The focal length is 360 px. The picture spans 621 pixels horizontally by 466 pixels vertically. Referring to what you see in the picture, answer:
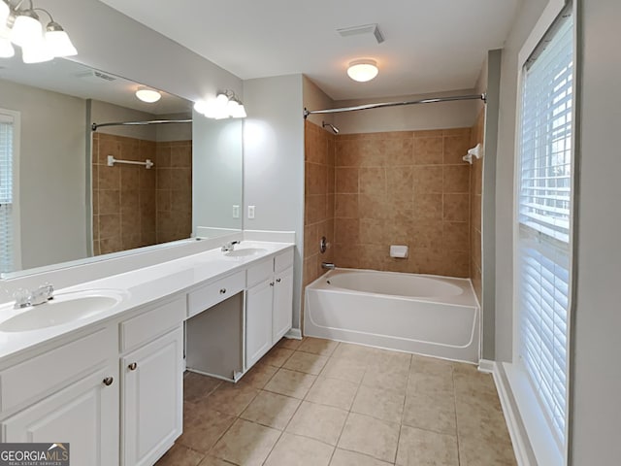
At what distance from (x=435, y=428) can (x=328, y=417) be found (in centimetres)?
61

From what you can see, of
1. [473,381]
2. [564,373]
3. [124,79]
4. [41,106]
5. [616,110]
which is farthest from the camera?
[473,381]

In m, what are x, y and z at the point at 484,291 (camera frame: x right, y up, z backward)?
(1.29, -0.43, -2.65)

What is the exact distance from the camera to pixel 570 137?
4.20 ft

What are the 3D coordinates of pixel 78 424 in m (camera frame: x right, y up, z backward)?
(-0.82, -0.68, -1.27)

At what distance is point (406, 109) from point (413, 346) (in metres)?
2.33

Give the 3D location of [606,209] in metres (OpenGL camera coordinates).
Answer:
(0.76, 0.06, -0.92)

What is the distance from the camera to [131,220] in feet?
7.33

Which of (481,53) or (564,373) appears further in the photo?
(481,53)

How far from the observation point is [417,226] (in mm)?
3770

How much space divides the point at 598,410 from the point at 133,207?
2362 millimetres

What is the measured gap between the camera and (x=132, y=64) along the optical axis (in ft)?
6.97

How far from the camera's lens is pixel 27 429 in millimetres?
1113

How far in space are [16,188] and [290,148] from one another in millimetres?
1935

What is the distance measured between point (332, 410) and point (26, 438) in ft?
5.11

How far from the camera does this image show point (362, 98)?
3.79m

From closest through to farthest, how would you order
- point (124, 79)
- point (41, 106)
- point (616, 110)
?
point (616, 110), point (41, 106), point (124, 79)

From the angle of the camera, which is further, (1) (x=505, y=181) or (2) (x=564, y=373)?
(1) (x=505, y=181)

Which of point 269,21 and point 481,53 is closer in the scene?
point 269,21

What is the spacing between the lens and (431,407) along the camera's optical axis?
7.37 feet

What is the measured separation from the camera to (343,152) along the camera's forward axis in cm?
395

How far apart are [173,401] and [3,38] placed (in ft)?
5.79

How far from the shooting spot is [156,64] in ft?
7.56
